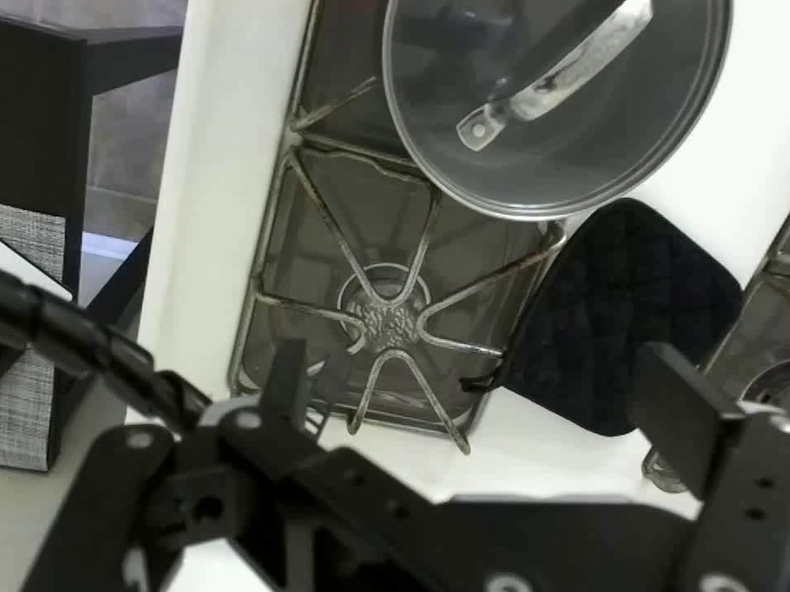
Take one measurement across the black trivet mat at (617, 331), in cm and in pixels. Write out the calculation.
True span ≈ 17.2 cm
Opposite edges: (562, 417), (683, 233)
Apparent span = √((683 − 562)² + (417 − 233)²) = 220 px
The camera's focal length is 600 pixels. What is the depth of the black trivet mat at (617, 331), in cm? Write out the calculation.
Depth = focal length × true span ÷ apparent span = 600 × 17.2 ÷ 220 = 46.9 cm
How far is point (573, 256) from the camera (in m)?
0.449
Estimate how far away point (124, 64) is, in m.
0.665
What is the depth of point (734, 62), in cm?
41.4
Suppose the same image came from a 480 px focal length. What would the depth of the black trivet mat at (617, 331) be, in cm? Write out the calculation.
Depth = focal length × true span ÷ apparent span = 480 × 17.2 ÷ 220 = 37.5 cm
